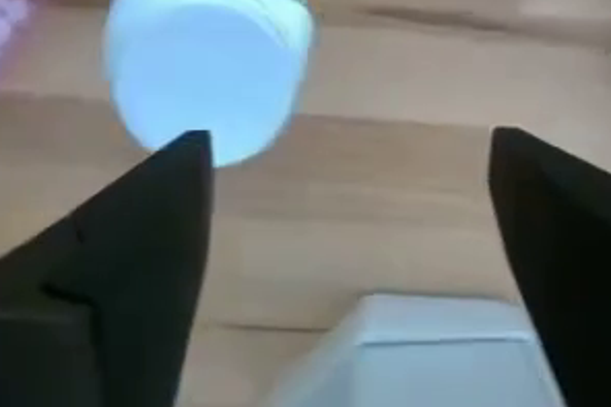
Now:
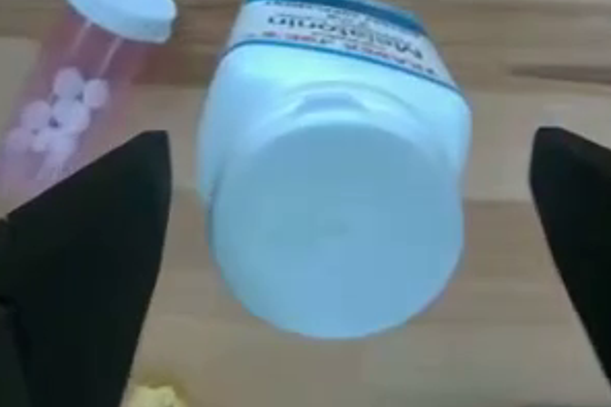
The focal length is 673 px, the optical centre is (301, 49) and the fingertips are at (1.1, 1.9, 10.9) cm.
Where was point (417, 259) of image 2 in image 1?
[257, 102]
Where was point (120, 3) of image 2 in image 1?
out of view
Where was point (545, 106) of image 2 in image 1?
[384, 39]
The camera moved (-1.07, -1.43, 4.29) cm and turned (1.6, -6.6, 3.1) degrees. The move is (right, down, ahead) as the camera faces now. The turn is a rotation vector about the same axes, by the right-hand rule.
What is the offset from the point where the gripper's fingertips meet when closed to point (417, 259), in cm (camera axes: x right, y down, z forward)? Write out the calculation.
Match in image 1: (257, 102)
Lens distortion: small
Corrected for the turn = (257, 102) rotated by (-1.6, 6.6, -3.1) degrees = (338, 121)
Disparity in y = 121 − 259 = -138 px
Pixels from centre = 121 − 49 = 72 px
Depth = (focal length × move down − pixels from centre × move ahead) ÷ disparity = (673 × (-1.43) − 72 × 4.29) ÷ (-138) = (-962.39 − 308.88) ÷ (-138) = -1271.27 ÷ (-138) = 9.2 cm
Right of the camera = (x − centre x) × depth ÷ focal length = (417 − 301) × 9.2 ÷ 673 = 1.6 cm
Down from the camera = (y − centre y) × depth ÷ focal length = (259 − 49) × 9.2 ÷ 673 = 2.9 cm
From the fingertips = (right, down, depth) − fingertips = (1.6, 2.9, 9.2) − (1.1, 1.9, 10.9) = (0.5, 1.0, -1.7) cm
Would closing now pinch that exact spot? yes
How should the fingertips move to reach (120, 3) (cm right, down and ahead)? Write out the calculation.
Match in image 1: out of view, so can't triangulate
Depth ≈ 16.4 cm
Right of the camera = (x − centre x) × depth ÷ focal length = (120 − 301) × 16.4 ÷ 673 = -4.4 cm
Down from the camera = (y − centre y) × depth ÷ focal length = (3 − 49) × 16.4 ÷ 673 = -1.1 cm
From the fingertips = (right, down, depth) − fingertips = (-4.4, -1.1, 16.4) − (1.1, 1.9, 10.9) = (-5.5, -3.0, 5.5) cm
Would closing now pinch that exact spot? no
